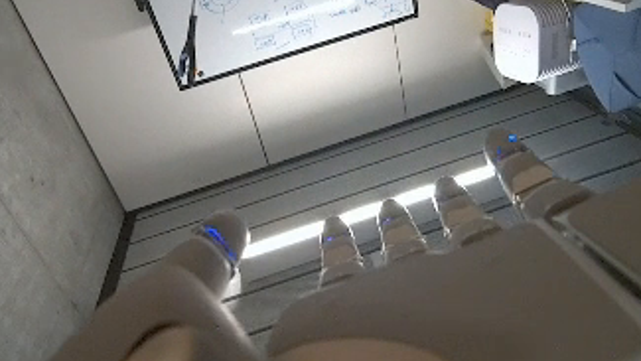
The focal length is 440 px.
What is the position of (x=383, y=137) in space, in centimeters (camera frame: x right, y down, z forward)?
(37.9, -24.7, 262.1)

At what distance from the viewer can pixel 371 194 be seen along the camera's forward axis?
89.01 inches

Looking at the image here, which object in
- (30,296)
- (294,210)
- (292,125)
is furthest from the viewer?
(292,125)

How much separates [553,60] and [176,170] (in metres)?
2.011

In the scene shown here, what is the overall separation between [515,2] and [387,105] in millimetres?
971

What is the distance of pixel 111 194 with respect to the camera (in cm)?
252.5

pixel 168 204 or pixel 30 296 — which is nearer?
pixel 30 296

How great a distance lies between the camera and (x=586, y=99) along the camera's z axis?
2.444m

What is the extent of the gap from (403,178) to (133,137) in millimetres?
1493

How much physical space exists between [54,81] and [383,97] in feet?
5.810

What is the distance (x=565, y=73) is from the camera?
1967 mm

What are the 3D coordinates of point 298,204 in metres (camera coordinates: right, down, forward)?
(-0.116, 0.109, 2.336)

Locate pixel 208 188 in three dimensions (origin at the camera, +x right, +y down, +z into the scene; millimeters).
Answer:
(-679, 36, 2642)

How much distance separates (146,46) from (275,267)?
121.6 cm

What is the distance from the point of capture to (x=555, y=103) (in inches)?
99.24

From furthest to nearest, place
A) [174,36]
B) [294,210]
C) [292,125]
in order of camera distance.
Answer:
1. [292,125]
2. [294,210]
3. [174,36]

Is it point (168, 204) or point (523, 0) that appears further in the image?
point (168, 204)

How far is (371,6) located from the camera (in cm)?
203.5

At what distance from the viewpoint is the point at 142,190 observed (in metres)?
2.588

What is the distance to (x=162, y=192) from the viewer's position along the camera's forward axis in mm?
2619

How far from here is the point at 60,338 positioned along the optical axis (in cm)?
176.4

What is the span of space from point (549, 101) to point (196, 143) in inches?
81.50

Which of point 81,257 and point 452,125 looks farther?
point 452,125
